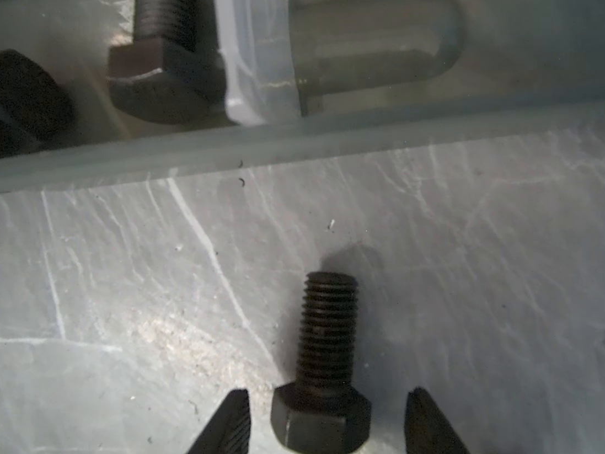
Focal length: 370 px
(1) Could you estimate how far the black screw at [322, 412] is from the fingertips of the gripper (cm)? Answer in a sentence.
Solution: The black screw at [322, 412] sits 0.5 centimeters from the gripper's fingertips.
